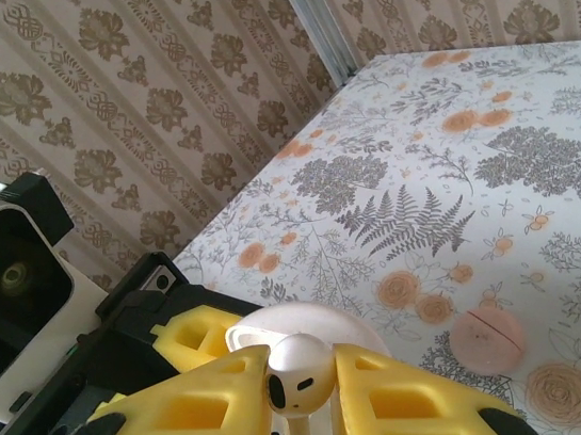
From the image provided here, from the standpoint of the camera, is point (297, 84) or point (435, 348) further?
point (297, 84)

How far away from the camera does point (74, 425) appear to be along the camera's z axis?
0.121 meters

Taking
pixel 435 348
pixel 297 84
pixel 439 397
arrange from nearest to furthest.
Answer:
1. pixel 439 397
2. pixel 435 348
3. pixel 297 84

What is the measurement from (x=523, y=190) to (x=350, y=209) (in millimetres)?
186

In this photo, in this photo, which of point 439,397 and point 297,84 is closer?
point 439,397

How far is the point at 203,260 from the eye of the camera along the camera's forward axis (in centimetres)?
59.2

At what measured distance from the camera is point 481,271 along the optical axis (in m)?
0.348

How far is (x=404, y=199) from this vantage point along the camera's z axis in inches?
18.00

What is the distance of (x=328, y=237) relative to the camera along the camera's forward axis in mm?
483

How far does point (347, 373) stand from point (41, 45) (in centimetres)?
63.7

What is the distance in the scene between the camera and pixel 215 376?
0.076 meters

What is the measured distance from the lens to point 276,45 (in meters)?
0.741

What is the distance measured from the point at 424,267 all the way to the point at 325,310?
11.67 inches

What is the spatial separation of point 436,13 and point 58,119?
56.5 cm

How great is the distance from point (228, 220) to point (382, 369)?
1.855 ft

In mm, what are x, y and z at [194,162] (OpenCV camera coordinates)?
(-163, -93, 706)

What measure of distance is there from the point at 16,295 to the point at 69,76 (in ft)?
1.828

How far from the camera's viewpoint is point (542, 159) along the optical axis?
1.288 feet

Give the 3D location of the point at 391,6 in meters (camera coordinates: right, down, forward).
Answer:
(0.161, -0.334, 0.645)

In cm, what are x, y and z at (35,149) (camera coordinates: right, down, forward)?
(-35.3, -9.4, 57.2)

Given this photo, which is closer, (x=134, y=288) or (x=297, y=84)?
(x=134, y=288)

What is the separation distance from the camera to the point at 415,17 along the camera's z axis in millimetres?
630

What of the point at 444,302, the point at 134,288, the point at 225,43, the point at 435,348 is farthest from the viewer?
the point at 225,43
